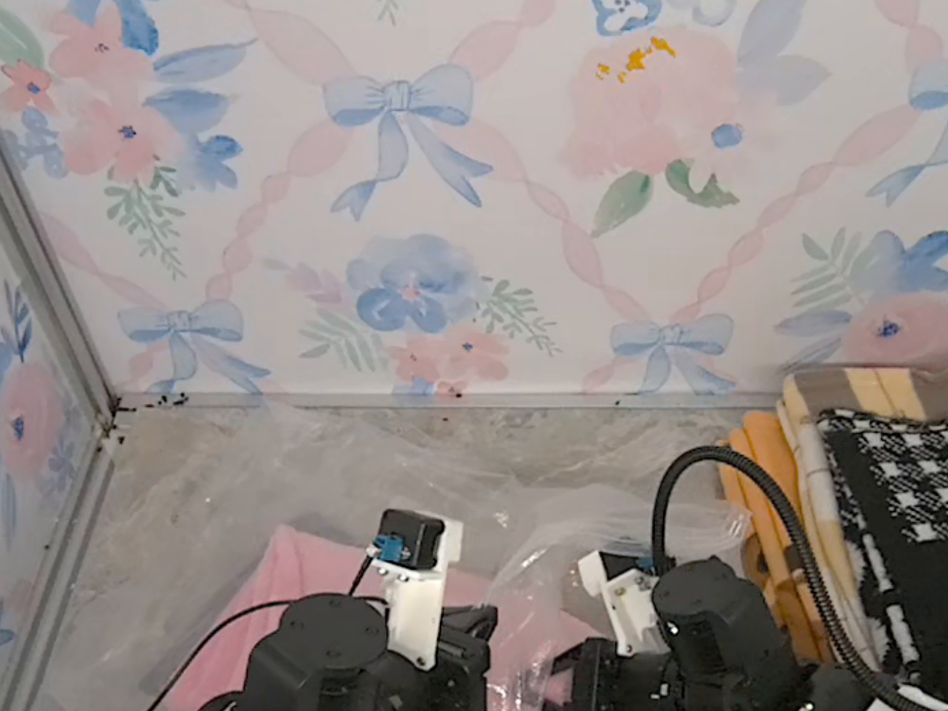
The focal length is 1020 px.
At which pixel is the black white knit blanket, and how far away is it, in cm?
(885, 465), 100.9 cm
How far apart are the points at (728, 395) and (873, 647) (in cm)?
45.6
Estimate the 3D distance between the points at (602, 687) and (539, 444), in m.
0.528
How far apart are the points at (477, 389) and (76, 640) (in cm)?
53.6
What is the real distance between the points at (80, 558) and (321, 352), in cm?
35.8
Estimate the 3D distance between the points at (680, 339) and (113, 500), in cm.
68.2
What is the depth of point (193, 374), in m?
1.251
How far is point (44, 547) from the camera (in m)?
1.156
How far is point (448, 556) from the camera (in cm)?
61.8
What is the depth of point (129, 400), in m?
1.265
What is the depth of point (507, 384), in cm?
125.6
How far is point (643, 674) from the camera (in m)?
0.715
